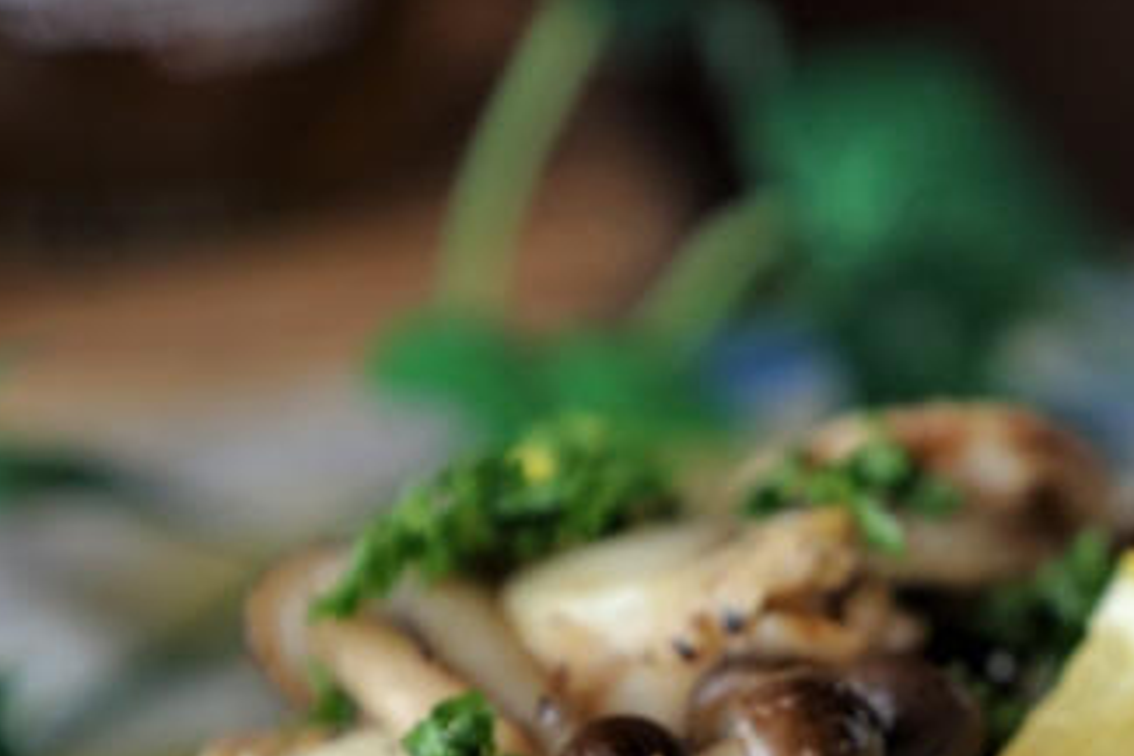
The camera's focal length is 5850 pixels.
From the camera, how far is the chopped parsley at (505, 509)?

about 52 centimeters

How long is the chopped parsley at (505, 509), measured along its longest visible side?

about 3 centimeters

